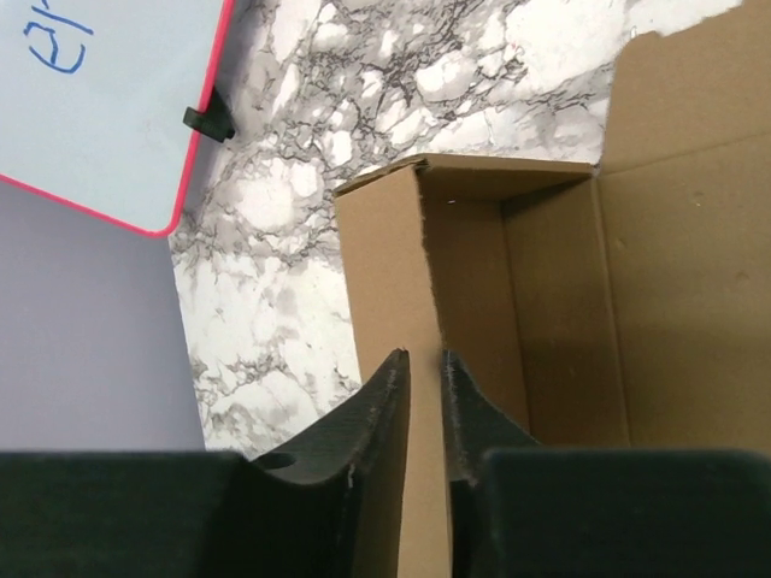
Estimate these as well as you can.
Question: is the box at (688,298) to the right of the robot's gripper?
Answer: yes

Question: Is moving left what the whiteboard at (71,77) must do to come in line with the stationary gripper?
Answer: no

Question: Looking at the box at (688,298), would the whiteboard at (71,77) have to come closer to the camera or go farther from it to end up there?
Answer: closer

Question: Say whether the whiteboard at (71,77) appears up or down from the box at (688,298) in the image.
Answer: up

